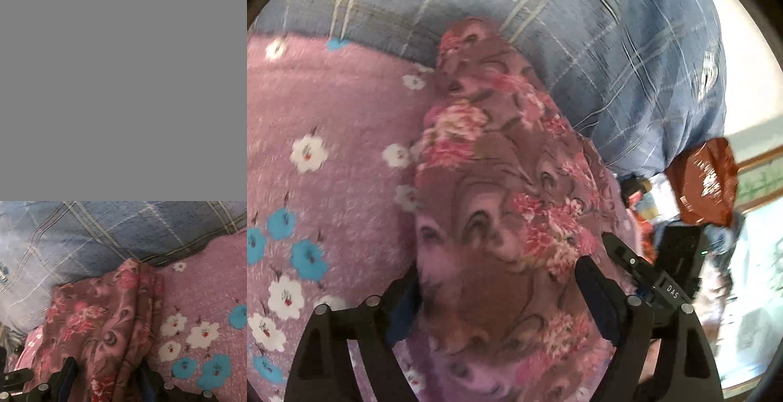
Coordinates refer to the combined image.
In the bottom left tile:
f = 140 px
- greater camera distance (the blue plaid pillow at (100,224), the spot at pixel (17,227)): spot at pixel (17,227)
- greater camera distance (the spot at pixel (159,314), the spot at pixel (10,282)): spot at pixel (10,282)
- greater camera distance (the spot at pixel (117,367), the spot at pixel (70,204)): spot at pixel (70,204)
